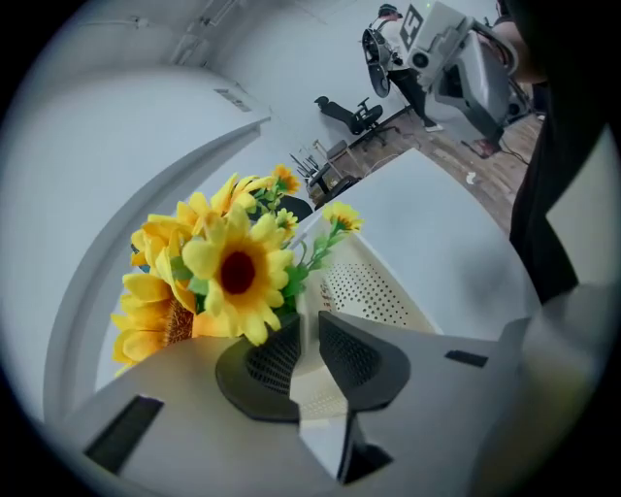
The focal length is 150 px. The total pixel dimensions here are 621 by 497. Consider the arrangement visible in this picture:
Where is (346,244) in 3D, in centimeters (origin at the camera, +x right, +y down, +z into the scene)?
(10.9, 0.0, 40.3)

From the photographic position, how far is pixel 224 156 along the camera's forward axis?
3.488 feet

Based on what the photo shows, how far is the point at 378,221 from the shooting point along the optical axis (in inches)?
15.32

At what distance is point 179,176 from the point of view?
2.234 feet

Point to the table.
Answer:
(456, 223)

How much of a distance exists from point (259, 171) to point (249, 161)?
14.1cm

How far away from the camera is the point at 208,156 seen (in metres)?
0.915

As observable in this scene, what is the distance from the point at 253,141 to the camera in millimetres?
1536

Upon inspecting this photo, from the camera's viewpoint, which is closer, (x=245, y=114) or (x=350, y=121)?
(x=245, y=114)

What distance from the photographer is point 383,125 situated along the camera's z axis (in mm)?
2058

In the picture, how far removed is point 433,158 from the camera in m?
1.135

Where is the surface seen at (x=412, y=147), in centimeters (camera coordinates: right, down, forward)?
(131.3, -122.3, 140.2)

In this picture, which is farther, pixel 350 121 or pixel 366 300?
pixel 350 121

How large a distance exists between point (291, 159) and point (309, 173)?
387 millimetres

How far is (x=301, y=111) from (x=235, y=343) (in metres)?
3.060

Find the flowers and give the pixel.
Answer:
(232,272)

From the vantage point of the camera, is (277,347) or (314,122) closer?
(277,347)

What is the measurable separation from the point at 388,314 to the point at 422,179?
378 millimetres

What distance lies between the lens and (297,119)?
2.130m
